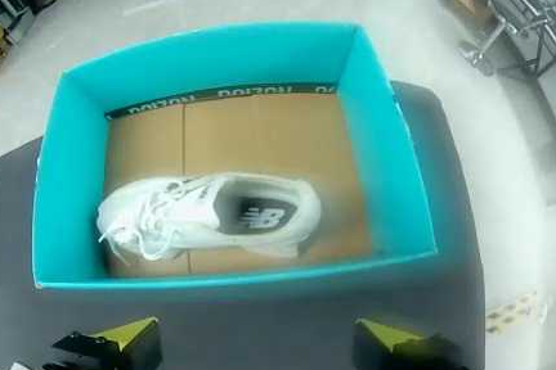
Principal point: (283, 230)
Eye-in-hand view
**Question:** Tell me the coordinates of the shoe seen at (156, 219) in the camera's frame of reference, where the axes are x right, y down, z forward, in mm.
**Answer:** (-113, -7, 279)

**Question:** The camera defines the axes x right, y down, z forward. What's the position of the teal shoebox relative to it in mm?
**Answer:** (5, -227, 313)

